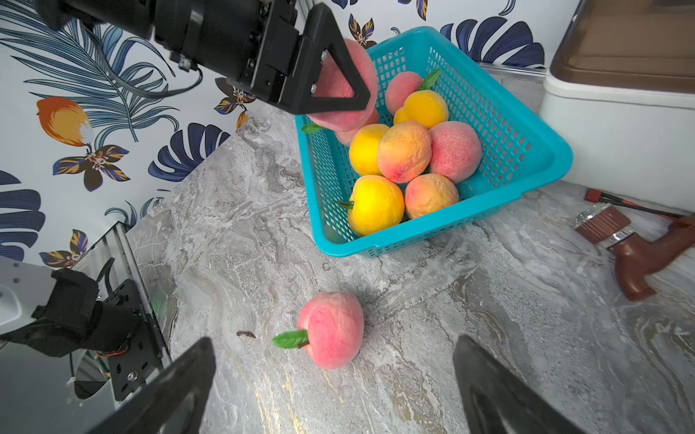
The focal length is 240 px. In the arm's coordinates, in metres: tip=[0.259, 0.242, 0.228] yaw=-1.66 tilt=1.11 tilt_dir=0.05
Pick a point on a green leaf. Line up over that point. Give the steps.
Green leaf: pixel (290, 339)
Going straight down, the gripper lands at: (394, 383)
Offset right in the picture ≈ -0.097 m
Offset up in the picture ≈ 0.033 m
Picture right, in the arm's axes = (cos(yaw), sin(yaw)) = (cos(-1.66), sin(-1.66)) = (-0.089, -0.996)
Picture up, in the arm's axes = (-sin(yaw), cos(yaw)) = (0.996, -0.089)
Move = offset right · picture right + offset up · picture up = -0.097 · (-0.089, -0.996) + 0.033 · (0.996, -0.089) = (0.042, 0.094) m
Goal = tip + move = (0.259, 0.242) + (0.042, 0.094) = (0.301, 0.336) m
Length of the move = √(0.042² + 0.094²) = 0.103 m
Lined up already (within 0.02 m)? 0.103 ≥ 0.02, so no
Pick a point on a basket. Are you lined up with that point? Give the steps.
Basket: pixel (527, 156)
Going straight down, the gripper lands at: (394, 383)
Offset right in the picture ≈ 0.175 m
Offset up in the picture ≈ 0.186 m
Picture right, in the arm's axes = (cos(yaw), sin(yaw)) = (cos(-1.66), sin(-1.66)) = (-0.089, -0.996)
Picture up, in the arm's axes = (-sin(yaw), cos(yaw)) = (0.996, -0.089)
Move = offset right · picture right + offset up · picture up = 0.175 · (-0.089, -0.996) + 0.186 · (0.996, -0.089) = (0.170, -0.191) m
Goal = tip + move = (0.259, 0.242) + (0.170, -0.191) = (0.429, 0.051) m
Length of the move = √(0.170² + (-0.191)²) = 0.256 m
Lined up (within 0.02 m)? 0.256 ≥ 0.02, so no
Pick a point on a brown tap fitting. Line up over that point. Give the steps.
Brown tap fitting: pixel (602, 223)
Going straight down, the gripper lands at: (394, 383)
Offset right in the picture ≈ 0.231 m
Offset up in the picture ≈ 0.124 m
Picture right, in the arm's axes = (cos(yaw), sin(yaw)) = (cos(-1.66), sin(-1.66)) = (-0.089, -0.996)
Picture up, in the arm's axes = (-sin(yaw), cos(yaw)) = (0.996, -0.089)
Move = offset right · picture right + offset up · picture up = 0.231 · (-0.089, -0.996) + 0.124 · (0.996, -0.089) = (0.103, -0.241) m
Goal = tip + move = (0.259, 0.242) + (0.103, -0.241) = (0.362, 0.001) m
Length of the move = √(0.103² + (-0.241)²) = 0.262 m
Lined up already (within 0.02 m)? 0.262 ≥ 0.02, so no
